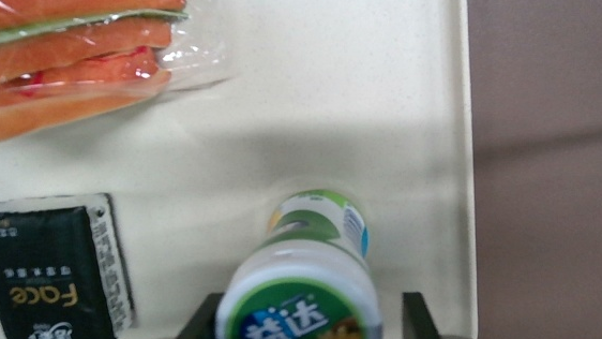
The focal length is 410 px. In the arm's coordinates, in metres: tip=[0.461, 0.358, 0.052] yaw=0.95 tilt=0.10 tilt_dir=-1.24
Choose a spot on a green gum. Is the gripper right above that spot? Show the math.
Green gum: at (301, 337)
Where the gripper would land: (318, 305)
Gap right in the image ~ -0.002 m
Gap up in the image ~ 0.005 m (as if seen from straight overhead; perspective puts the point's pixel below the landing spot)
Image right, in the arm's axes = (cos(yaw), sin(yaw)) = (cos(0.95), sin(0.95)) = (0.582, 0.813)
Image up, in the arm's axes = (-sin(yaw), cos(yaw)) = (-0.813, 0.582)
Move = gap right * image right + gap up * image up = -0.002 * (0.582, 0.813) + 0.005 * (-0.813, 0.582) = (-0.005, 0.001) m
Target = tip + move = (0.461, 0.358) + (-0.005, 0.001) = (0.456, 0.359) m
Distance to move = sqrt((-0.005)**2 + 0.001**2) = 0.005 m
Lined up (within 0.02 m)? 0.005 < 0.02, so yes
